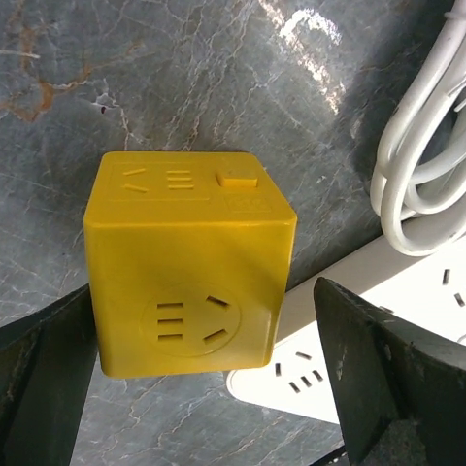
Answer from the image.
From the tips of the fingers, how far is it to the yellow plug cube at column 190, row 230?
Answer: ~5.2 cm.
